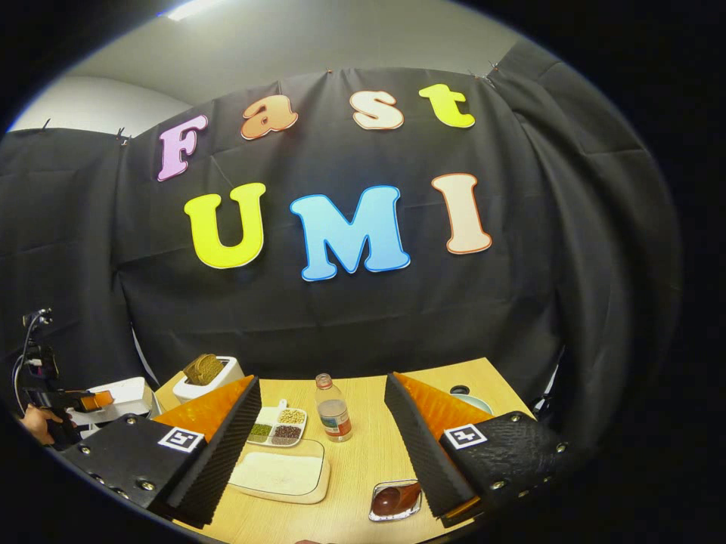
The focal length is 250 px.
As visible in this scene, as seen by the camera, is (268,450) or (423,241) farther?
(423,241)

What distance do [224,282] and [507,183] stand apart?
109.7cm

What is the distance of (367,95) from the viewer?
2.373 feet

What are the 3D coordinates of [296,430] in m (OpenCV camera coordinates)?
(-0.140, 0.435, 0.456)

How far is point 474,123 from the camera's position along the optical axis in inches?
28.48

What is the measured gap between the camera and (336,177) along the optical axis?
73.7 centimetres

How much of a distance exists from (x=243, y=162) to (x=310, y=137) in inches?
10.10

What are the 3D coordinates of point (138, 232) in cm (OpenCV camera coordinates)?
(-84.8, -18.6, 62.4)

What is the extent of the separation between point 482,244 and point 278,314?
2.408 feet

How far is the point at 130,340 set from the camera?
0.613m

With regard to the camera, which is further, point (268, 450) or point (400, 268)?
point (400, 268)

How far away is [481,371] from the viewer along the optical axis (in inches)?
24.52

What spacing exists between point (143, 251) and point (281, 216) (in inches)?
23.10

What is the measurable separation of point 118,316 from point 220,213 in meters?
0.667

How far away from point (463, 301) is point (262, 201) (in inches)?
30.04

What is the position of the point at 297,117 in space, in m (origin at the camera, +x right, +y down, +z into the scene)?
(-0.211, -0.655, 0.709)

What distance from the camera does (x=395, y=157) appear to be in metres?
0.737

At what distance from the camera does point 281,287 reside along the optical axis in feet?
2.480

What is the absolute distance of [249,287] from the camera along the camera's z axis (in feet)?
2.464

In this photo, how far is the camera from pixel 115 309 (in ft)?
1.896
